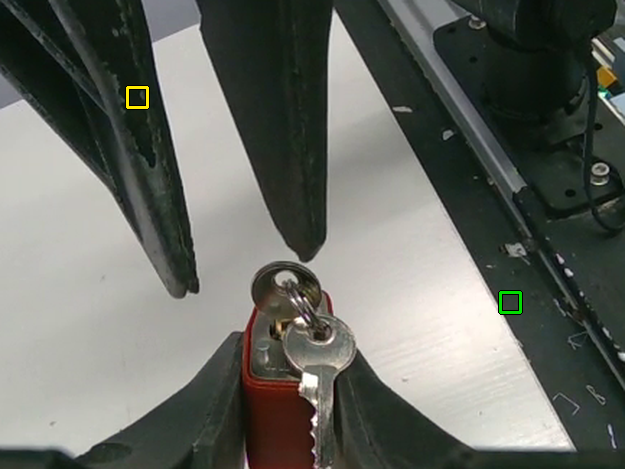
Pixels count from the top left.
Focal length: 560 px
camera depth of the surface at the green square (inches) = 13.6
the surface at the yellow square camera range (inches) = 3.5
